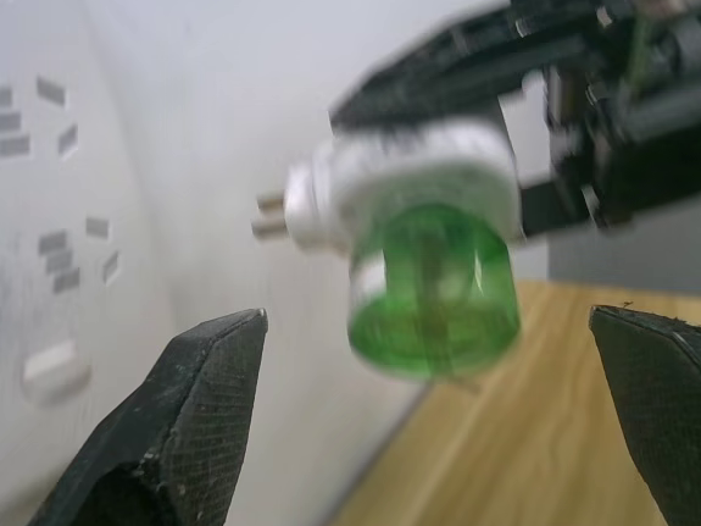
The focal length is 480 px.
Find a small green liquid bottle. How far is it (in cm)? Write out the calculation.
Position in the image: (434, 299)
Opposite edges: (434, 205), (434, 376)
Size in pixels = 376 - 205 = 171 px
True size ≈ 4.5 cm
Distance from the camera = focal length · true size / size in pixels = 480 · 4.5 / 171 = 12.6 cm
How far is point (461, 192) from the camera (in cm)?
12.4
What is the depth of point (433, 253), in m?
0.120
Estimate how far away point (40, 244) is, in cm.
15.0
